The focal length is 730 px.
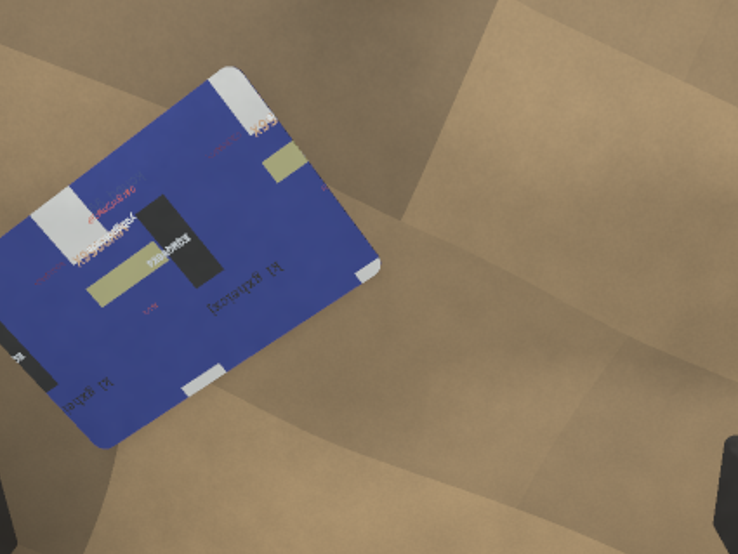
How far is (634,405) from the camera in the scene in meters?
0.17

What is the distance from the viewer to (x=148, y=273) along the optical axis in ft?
0.55

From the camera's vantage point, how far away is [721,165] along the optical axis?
0.15 meters

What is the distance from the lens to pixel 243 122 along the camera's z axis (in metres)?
0.15

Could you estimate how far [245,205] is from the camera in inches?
6.34

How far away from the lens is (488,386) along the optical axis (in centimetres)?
17.0

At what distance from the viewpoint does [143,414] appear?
181mm

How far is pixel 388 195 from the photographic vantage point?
0.16 m
